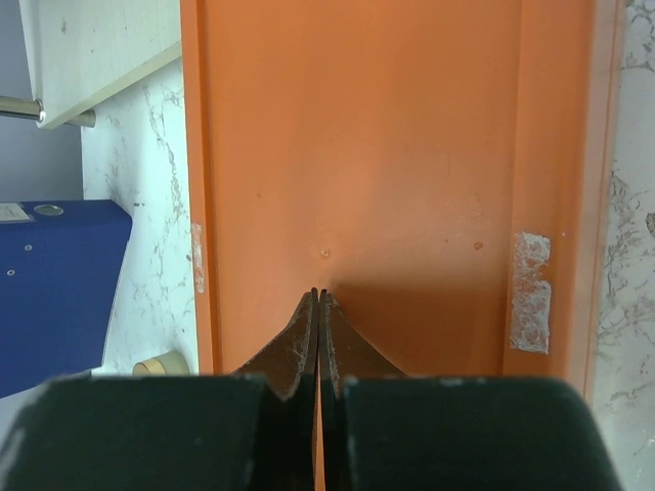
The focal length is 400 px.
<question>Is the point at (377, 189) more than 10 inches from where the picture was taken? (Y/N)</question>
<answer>N.</answer>
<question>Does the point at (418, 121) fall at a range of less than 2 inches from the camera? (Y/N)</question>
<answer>N.</answer>
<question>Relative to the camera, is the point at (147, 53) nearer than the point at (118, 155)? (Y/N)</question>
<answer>Y.</answer>
